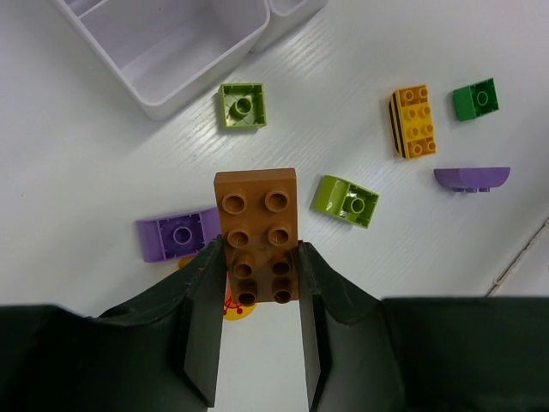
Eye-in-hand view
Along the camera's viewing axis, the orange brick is 13.6 cm out.
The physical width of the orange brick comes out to 3.0 cm.
